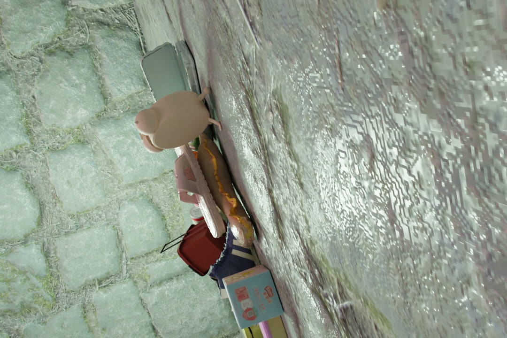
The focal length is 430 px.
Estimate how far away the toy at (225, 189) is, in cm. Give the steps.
Edges: (200, 134), (247, 246)
Real span across the view: about 25.9 cm
Span in pixels = sqrt((247 - 200)^2 + (246 - 134)^2) = 121 px
Depth = focal length * real span / span in pixels = 430 * 25.9 / 121 = 92.0 cm
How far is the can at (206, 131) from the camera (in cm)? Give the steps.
Edges: (209, 106), (193, 152)
Real span across the view: about 11.2 cm
Span in pixels = sqrt((209 - 193)^2 + (152 - 106)^2) = 49 px
Depth = focal length * real span / span in pixels = 430 * 11.2 / 49 = 98.3 cm
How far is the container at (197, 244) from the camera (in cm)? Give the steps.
Edges: (165, 243), (209, 269)
Real span across the view: about 15.1 cm
Span in pixels = sqrt((209 - 165)^2 + (269 - 243)^2) = 51 px
Depth = focal length * real span / span in pixels = 430 * 15.1 / 51 = 127.3 cm
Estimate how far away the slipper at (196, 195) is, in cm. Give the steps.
Edges: (180, 146), (220, 237)
Real span across the view: about 22.0 cm
Span in pixels = sqrt((220 - 180)^2 + (237 - 146)^2) = 99 px
Depth = focal length * real span / span in pixels = 430 * 22.0 / 99 = 95.6 cm
